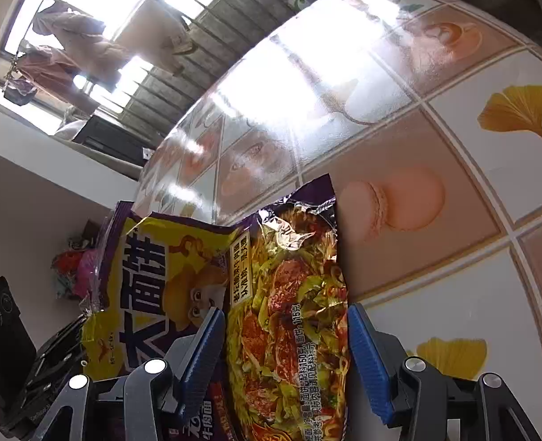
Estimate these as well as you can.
Operator: Given the spot at pixel (x=290, y=353) and the spot at pixel (x=473, y=266), return the one farther from the camera.
Robot: The spot at pixel (x=290, y=353)
Operator: how far away is the spot at pixel (x=76, y=237) from the camera in this shot
Answer in cm.
Robot: 130.2 cm
Operator: Depth of the spot at pixel (x=389, y=341) from the viewer (cm)?
Robot: 8.2 cm
Operator: What is the Euclidean distance between the spot at pixel (x=63, y=229) and the spot at pixel (x=290, y=353) (cm)?
Robot: 163.5 cm
Operator: Let me know how far beyond the spot at pixel (x=291, y=94) the spot at pixel (x=63, y=229) sits along the viewing direction. Answer in cm.
Robot: 98.5 cm
